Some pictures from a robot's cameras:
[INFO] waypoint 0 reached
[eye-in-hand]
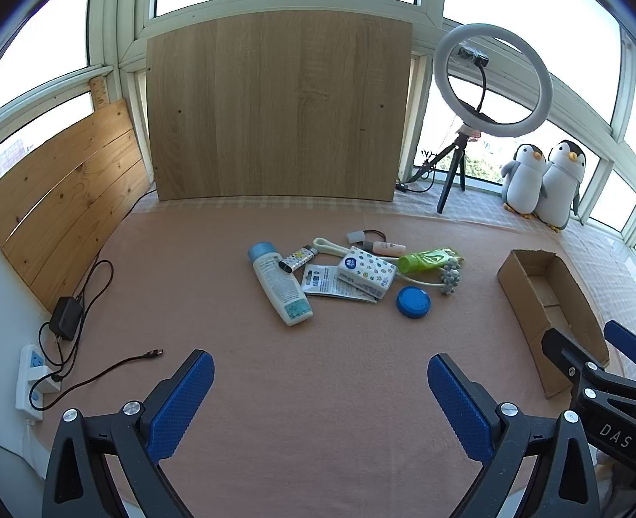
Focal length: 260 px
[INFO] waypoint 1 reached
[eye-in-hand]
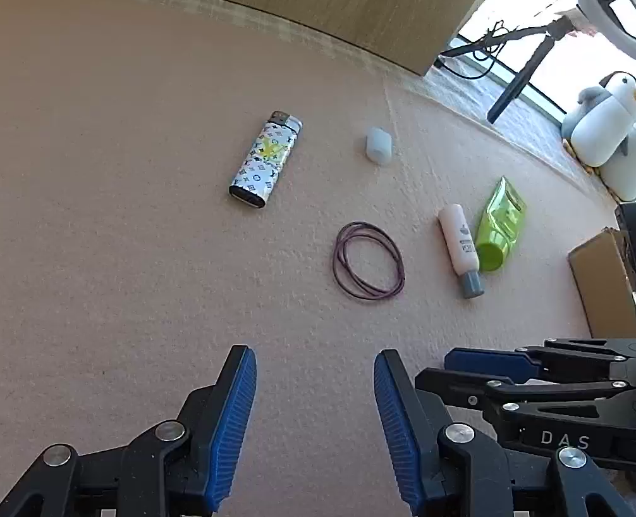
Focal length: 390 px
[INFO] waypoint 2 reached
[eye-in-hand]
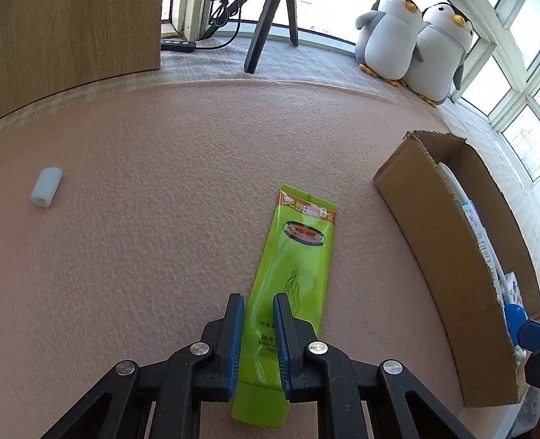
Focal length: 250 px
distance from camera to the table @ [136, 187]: 15 cm
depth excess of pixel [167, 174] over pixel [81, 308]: 6 cm
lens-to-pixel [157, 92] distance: 21 cm
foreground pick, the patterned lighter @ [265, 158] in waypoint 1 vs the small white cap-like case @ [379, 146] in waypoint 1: the patterned lighter
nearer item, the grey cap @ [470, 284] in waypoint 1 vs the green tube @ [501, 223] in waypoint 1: the grey cap
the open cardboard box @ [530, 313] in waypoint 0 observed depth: 30 cm
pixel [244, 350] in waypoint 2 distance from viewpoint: 11 cm
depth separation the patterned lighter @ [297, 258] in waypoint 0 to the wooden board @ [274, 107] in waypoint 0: 7 cm
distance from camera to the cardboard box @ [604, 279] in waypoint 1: 34 cm
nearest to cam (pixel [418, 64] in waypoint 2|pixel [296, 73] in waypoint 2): pixel [296, 73] in waypoint 2
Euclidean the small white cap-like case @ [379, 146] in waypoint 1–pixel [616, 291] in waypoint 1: 30 cm
